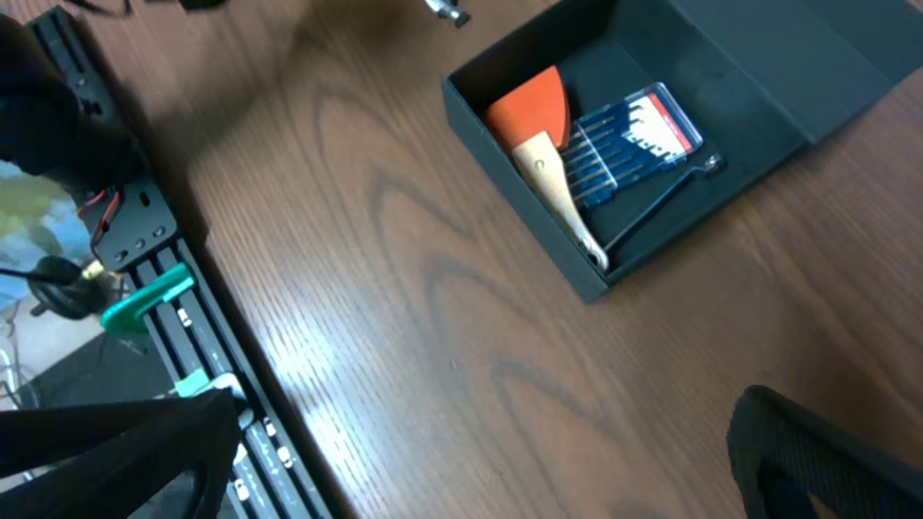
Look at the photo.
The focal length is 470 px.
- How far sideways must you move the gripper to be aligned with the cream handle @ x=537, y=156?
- 6.2 centimeters right.
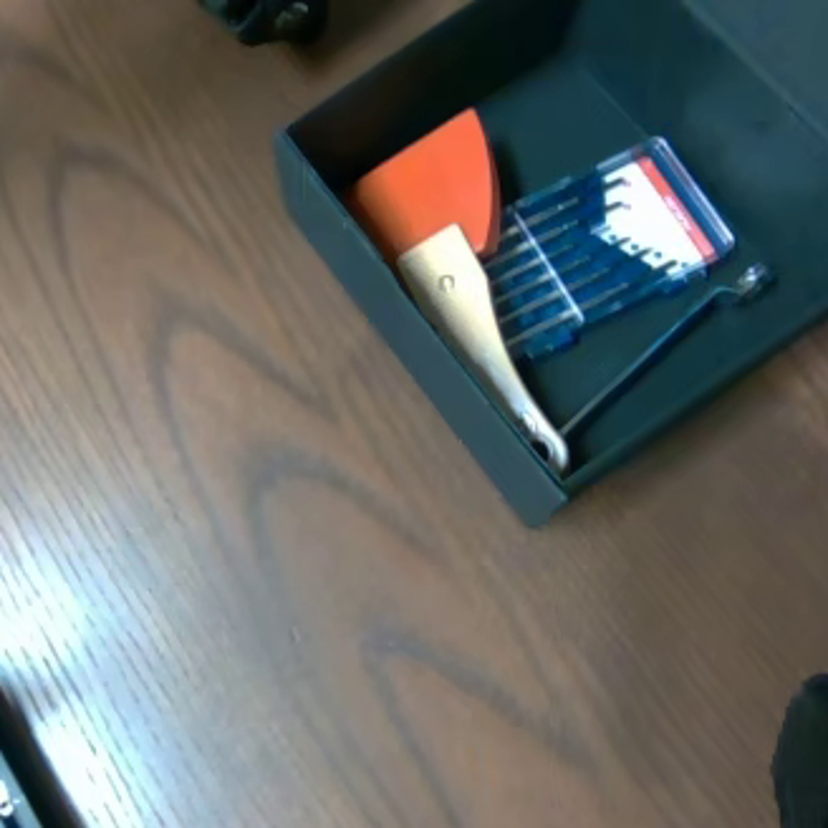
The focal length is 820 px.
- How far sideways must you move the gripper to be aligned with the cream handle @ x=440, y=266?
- 6.2 centimeters right.
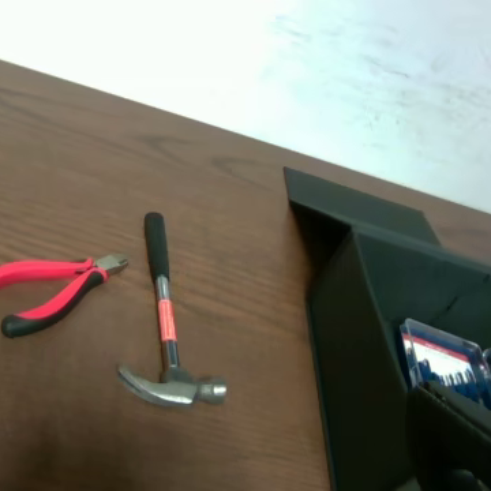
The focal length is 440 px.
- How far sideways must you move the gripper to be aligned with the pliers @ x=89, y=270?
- 7.2 centimeters left.
